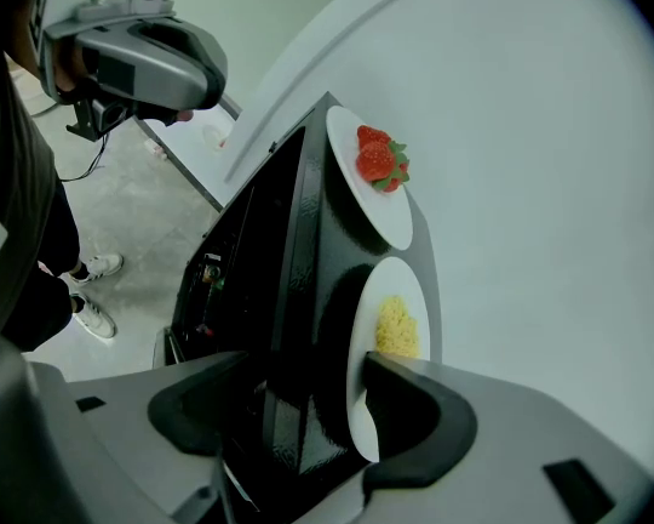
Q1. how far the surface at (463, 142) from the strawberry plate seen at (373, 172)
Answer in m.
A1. ~0.533 metres

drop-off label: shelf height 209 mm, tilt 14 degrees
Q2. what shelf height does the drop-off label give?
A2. 209 mm

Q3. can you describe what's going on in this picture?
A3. a gripper reaches toward a black cabinet topped with two white plates of food, while someone stands nearby holding a grey device.

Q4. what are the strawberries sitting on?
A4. a white plate

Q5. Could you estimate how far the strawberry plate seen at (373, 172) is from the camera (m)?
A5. ~0.139 metres

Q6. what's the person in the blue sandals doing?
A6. the person is actually wearing white sneakers, and seems to be holding a grey device.

